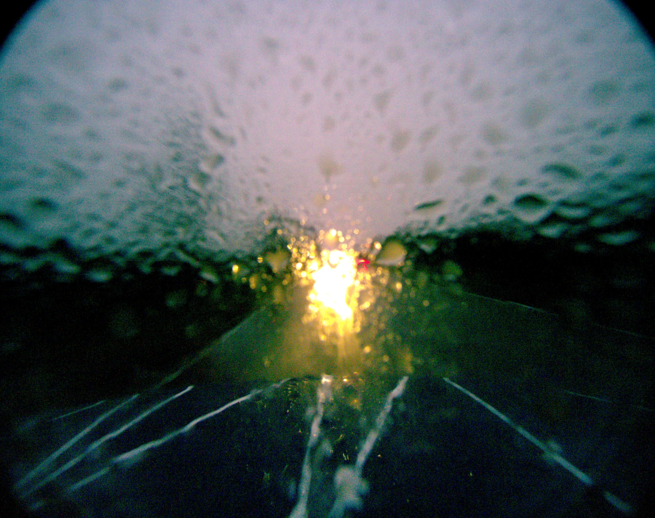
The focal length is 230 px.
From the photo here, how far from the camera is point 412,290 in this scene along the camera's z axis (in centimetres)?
1137

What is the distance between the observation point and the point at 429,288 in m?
12.0

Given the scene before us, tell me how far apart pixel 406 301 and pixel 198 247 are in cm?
891

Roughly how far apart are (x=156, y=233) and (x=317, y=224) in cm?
4897

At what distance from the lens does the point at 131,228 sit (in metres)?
8.25

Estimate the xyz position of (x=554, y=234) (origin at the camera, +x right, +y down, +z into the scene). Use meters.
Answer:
(10.80, -1.28, 11.04)

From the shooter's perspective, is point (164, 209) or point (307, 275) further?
point (307, 275)

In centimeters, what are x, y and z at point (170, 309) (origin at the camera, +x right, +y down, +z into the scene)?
(-600, 180, 873)

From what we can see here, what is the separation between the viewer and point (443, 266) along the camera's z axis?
20.0m

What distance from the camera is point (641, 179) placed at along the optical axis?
8.25 metres

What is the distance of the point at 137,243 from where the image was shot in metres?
8.44

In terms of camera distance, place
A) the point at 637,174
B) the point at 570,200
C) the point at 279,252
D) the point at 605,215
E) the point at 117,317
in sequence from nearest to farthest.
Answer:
the point at 117,317
the point at 637,174
the point at 605,215
the point at 570,200
the point at 279,252

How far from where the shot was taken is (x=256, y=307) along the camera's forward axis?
856 cm

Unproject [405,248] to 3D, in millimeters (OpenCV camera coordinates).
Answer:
(11620, -2023, 34728)

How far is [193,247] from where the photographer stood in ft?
33.2

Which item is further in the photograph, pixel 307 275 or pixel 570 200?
pixel 307 275

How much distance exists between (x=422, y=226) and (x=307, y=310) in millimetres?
31273

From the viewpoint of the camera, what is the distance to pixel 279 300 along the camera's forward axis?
9555mm

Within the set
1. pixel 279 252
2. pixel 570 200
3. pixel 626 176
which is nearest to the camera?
pixel 626 176

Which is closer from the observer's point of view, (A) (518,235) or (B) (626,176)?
(B) (626,176)

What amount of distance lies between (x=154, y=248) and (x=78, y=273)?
1552 cm

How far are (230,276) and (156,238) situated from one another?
346 inches

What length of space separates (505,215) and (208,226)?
16060 mm
